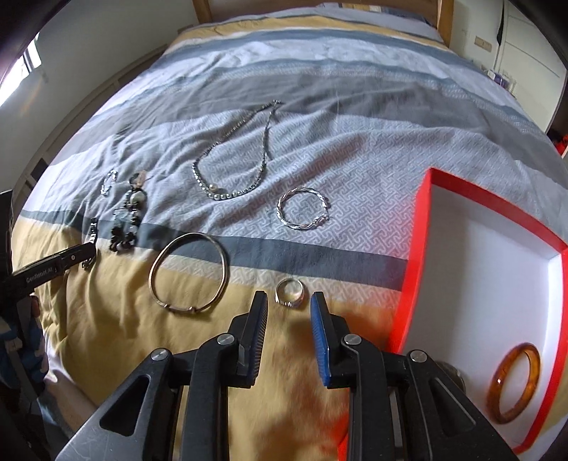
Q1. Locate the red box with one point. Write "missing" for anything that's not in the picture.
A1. (419,248)

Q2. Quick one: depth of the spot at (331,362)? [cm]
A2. 6.9 cm

